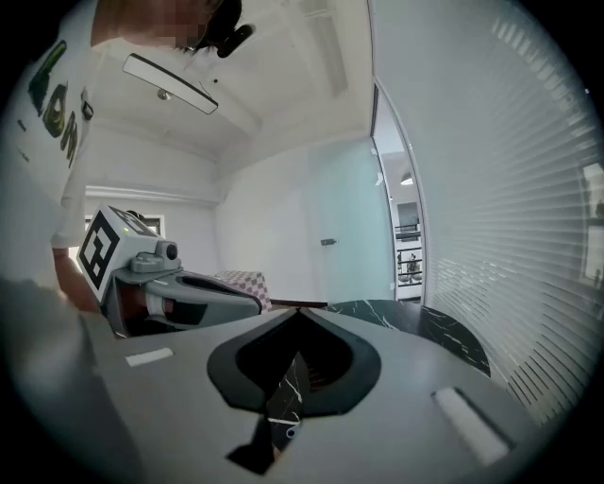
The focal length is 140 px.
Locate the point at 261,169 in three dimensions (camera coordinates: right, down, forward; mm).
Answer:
(-668, -1167, 2200)

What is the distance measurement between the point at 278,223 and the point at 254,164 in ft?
3.844

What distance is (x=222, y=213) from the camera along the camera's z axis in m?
2.566

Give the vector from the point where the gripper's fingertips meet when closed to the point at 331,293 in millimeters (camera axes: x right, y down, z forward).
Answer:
(419, 693, 1786)

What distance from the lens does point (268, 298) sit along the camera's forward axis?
1712mm

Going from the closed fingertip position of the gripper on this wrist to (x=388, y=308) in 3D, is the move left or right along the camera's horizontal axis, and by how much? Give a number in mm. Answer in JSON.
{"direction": "right", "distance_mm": 453}

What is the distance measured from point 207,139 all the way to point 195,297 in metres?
3.473

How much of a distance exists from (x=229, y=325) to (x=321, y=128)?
8.133 feet

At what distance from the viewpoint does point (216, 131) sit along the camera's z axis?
2136 mm

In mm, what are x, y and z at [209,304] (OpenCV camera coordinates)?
(-73, 52, 96)

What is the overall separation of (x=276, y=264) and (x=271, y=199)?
1.000 metres

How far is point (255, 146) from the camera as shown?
2253mm

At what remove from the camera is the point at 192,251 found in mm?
2250

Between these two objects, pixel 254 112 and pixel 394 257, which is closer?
pixel 394 257

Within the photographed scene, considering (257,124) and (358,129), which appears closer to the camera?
(358,129)

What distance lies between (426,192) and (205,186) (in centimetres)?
336.3

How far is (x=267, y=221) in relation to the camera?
218.6cm

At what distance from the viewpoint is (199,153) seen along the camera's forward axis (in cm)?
232.5

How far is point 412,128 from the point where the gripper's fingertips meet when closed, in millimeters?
1074

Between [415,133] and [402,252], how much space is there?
5.696ft

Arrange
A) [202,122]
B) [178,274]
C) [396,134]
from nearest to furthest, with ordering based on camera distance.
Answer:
[178,274], [396,134], [202,122]

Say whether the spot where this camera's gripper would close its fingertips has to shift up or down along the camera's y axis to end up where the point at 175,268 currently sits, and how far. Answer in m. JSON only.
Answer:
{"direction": "up", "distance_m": 0.019}

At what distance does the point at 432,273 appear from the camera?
0.670 metres

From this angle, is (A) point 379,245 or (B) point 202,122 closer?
(A) point 379,245

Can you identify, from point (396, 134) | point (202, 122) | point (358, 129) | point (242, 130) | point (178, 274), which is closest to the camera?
point (178, 274)

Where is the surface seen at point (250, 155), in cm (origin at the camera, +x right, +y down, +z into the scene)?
(-93.0, -152.3, 229.0)

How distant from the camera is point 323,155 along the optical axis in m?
1.823
